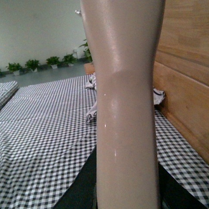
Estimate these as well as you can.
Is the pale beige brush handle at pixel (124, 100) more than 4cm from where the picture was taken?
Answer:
yes
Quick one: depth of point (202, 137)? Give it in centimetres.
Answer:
The depth is 57.7cm.
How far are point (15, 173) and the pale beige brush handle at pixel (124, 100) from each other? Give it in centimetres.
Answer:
I get 72.1cm.
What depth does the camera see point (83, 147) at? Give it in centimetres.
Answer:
72.3cm.
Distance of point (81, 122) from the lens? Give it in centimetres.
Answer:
Looks like 90.5cm.
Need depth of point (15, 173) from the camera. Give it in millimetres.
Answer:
Looks like 645mm.
